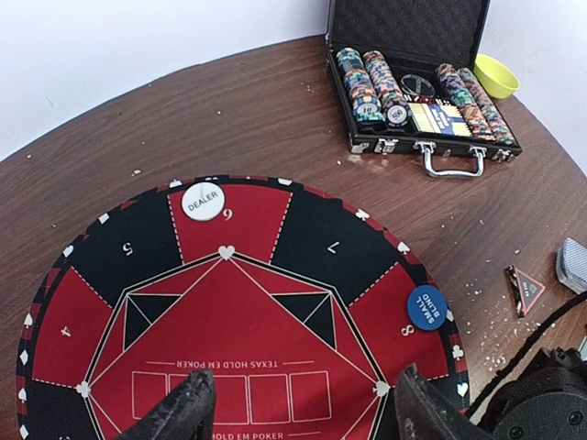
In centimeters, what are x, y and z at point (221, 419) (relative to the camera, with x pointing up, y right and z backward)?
(-16.9, -7.2, -23.2)

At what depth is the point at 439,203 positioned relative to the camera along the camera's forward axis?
0.368 meters

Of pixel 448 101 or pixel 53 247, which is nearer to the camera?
pixel 53 247

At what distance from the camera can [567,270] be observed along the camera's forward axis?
32.1cm

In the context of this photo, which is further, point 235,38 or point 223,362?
point 235,38

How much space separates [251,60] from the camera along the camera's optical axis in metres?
0.459

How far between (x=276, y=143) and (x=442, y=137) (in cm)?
22.2

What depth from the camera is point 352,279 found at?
307 millimetres

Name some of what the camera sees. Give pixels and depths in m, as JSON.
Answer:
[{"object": "blue small-blind disc", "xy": [426, 307], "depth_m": 0.297}, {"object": "white dealer disc", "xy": [203, 203], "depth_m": 0.322}]

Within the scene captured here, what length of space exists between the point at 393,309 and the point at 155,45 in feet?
1.614

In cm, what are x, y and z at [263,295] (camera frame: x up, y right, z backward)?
(-6.3, -3.7, -28.9)

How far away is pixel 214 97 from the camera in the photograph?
0.409m

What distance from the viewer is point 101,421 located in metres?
0.211

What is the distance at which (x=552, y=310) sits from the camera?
1.039 feet

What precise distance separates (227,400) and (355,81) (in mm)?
416

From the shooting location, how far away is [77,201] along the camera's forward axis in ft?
1.022

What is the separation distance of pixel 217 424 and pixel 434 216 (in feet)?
1.081
